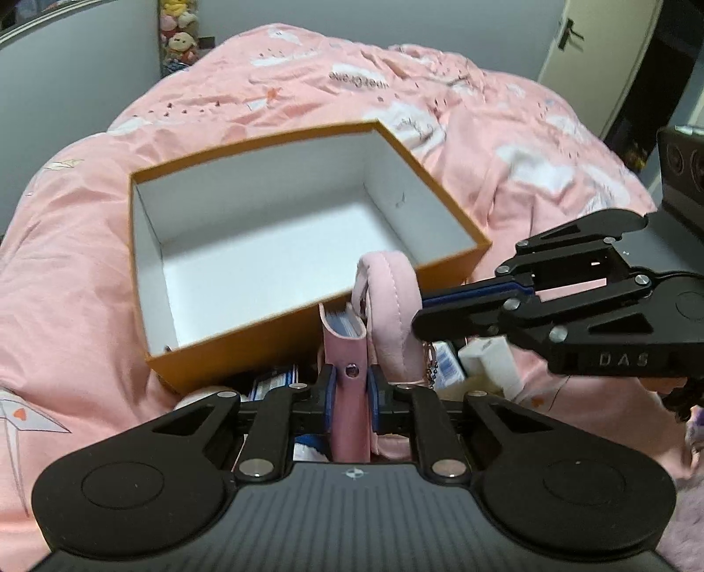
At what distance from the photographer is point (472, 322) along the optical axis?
139mm

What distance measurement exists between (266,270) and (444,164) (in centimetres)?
27.6

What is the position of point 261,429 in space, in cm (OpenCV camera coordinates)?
(-2.3, 3.4, 7.5)

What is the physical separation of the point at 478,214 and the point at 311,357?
26.5 cm

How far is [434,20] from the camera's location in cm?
146.5

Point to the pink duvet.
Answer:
[506, 145]

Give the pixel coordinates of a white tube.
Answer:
(489, 357)

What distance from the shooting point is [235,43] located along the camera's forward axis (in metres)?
0.828

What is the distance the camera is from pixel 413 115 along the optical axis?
518 millimetres

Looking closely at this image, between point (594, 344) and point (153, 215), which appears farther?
point (153, 215)

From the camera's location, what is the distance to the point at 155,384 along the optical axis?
249 millimetres

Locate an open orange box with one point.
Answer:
(247,348)

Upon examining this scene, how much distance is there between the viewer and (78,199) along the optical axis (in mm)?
273

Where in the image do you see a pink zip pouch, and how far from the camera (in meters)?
(392, 308), 0.164 meters

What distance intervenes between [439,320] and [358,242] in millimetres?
271

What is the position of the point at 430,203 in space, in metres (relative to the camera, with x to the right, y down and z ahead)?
(0.082, -0.098, 0.339)

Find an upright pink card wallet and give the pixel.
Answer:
[348,339]

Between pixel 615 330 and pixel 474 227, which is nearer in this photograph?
pixel 615 330

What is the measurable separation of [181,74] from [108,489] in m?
0.960

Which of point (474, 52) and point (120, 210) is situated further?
point (474, 52)

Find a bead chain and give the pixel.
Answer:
[431, 361]

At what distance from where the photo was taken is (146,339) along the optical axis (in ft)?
0.640

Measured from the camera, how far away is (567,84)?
162.4cm
